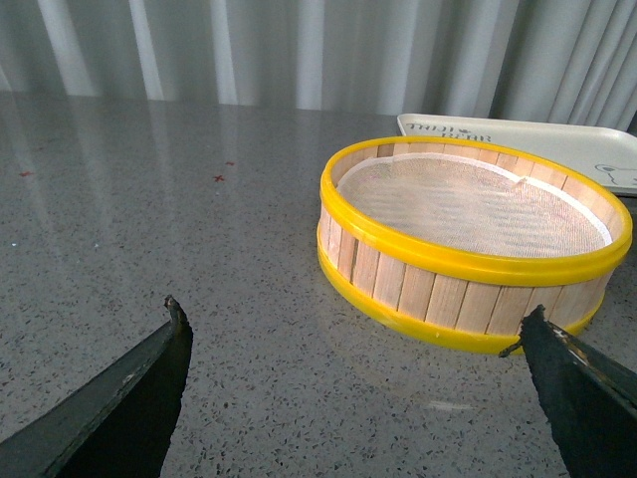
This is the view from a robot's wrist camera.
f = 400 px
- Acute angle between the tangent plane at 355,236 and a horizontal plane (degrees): 87
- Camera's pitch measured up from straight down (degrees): 59
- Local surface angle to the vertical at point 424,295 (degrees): 0
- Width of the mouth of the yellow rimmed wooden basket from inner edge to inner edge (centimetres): 21.3
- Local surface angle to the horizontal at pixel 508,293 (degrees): 89
